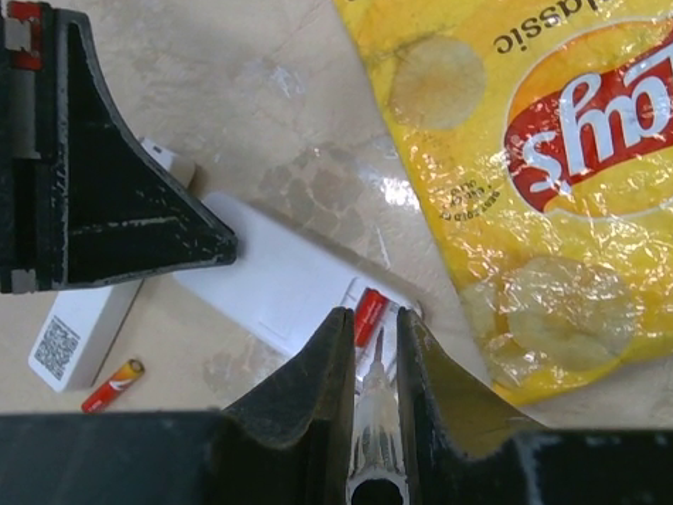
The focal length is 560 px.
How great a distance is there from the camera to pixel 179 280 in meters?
0.298

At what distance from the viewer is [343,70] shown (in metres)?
0.291

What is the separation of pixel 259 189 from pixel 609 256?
0.180 meters

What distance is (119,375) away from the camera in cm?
31.9

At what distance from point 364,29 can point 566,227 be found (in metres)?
0.136

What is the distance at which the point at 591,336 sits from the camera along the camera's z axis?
203mm

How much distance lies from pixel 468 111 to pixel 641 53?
0.233 feet

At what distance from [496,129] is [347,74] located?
0.309 feet

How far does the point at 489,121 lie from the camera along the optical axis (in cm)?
23.3

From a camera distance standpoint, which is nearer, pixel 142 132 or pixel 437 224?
pixel 437 224

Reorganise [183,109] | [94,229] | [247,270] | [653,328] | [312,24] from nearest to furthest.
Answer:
[653,328], [94,229], [247,270], [312,24], [183,109]

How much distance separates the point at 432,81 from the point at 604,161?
84mm

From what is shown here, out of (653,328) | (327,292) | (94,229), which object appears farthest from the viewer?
(327,292)

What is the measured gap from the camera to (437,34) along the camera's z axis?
25.6 centimetres

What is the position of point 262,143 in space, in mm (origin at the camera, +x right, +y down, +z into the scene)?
(-40, -59, 307)

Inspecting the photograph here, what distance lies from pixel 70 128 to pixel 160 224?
0.178 ft

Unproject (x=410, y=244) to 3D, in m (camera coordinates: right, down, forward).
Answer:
(0.035, -0.004, 0.263)

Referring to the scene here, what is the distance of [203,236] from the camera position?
0.257 metres

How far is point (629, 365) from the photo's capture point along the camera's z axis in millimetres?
214

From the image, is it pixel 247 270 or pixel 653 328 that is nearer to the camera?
pixel 653 328

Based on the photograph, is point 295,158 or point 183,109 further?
point 183,109

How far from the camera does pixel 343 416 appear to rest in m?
0.095

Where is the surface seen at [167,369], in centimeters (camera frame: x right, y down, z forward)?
(-9.3, 6.5, 31.7)
